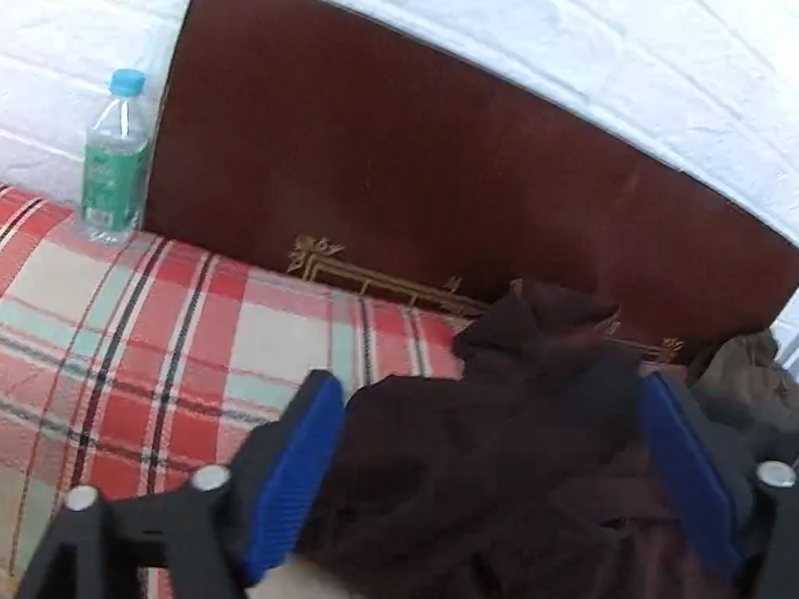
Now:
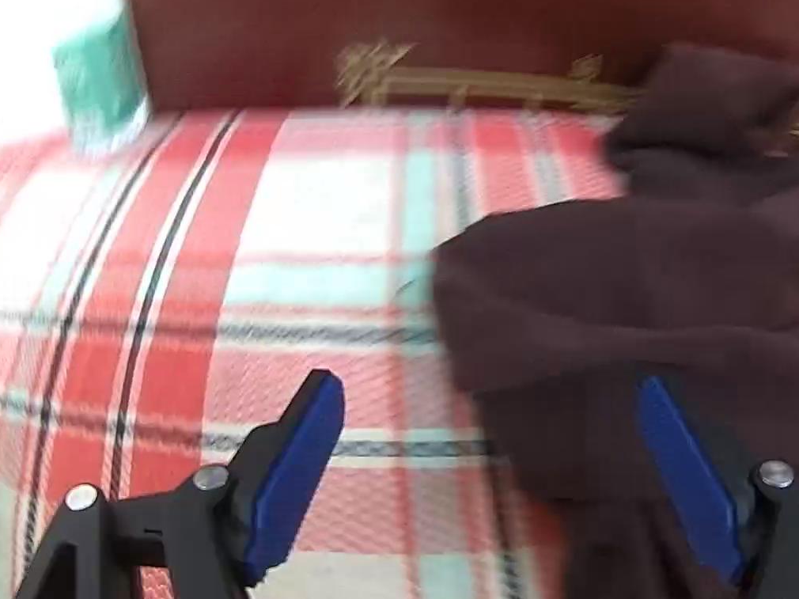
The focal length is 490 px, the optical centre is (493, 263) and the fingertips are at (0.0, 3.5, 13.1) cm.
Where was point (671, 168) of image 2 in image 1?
[495, 362]
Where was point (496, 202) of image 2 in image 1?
[388, 368]
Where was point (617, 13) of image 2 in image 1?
[483, 253]
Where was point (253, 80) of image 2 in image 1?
[221, 229]
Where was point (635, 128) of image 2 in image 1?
[476, 331]
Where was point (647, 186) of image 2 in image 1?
[479, 371]
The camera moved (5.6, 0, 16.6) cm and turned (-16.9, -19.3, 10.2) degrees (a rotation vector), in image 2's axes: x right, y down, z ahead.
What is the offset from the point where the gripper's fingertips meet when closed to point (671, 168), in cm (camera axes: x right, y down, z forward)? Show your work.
In image 1: (495, 362)
Lens distortion: too large to triangulate
Estimated depth ~ 26.7 cm
Right of the camera ~ 10.4 cm
Down from the camera ~ -5.5 cm
Offset = (right, down, depth) - fingertips = (10.4, -5.5, 26.7) - (0.0, 3.5, 13.1) = (10.4, -9.0, 13.6) cm
Would closing now pinch that exact spot? no
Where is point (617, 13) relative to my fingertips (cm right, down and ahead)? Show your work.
In image 1: (483, 253)
Lens distortion: too large to triangulate
Estimated depth ~ 27.3 cm
Right of the camera ~ 7.8 cm
Down from the camera ~ -15.8 cm
Offset = (right, down, depth) - fingertips = (7.8, -15.8, 27.3) - (0.0, 3.5, 13.1) = (7.8, -19.3, 14.2) cm
Would closing now pinch that exact spot? no
